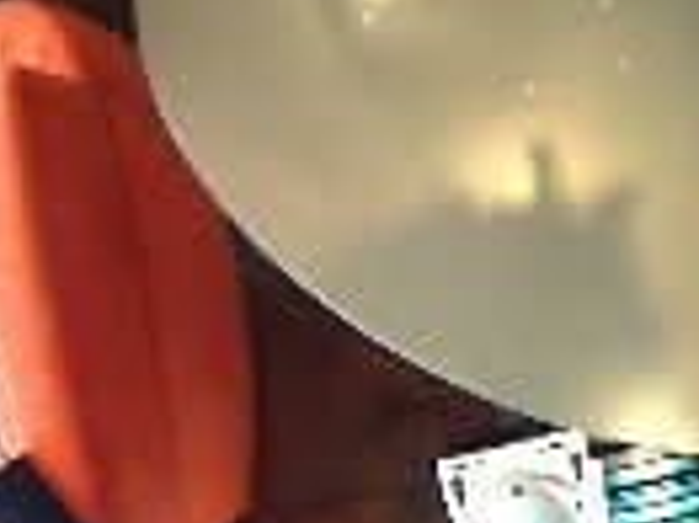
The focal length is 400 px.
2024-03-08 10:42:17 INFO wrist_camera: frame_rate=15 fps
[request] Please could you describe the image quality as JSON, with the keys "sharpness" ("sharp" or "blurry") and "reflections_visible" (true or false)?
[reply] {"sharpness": "blurry", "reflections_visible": true}
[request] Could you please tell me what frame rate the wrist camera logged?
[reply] 15 fps
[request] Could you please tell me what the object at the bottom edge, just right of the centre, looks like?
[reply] A white card with dark markings
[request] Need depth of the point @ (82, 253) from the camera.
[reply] 24.7 inches
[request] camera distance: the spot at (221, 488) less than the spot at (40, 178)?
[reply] nope
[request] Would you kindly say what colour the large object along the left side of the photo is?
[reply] It is a reddish orange.
